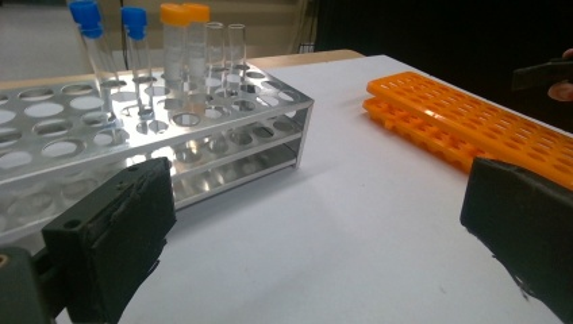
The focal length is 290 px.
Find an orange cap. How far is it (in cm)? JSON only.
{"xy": [169, 19], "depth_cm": 21.2}
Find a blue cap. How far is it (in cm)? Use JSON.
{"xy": [134, 15], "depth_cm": 20.5}
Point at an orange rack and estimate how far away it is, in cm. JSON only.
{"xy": [452, 124], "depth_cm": 32.8}
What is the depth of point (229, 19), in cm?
162.4
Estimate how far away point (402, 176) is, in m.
0.32
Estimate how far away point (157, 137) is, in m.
0.18
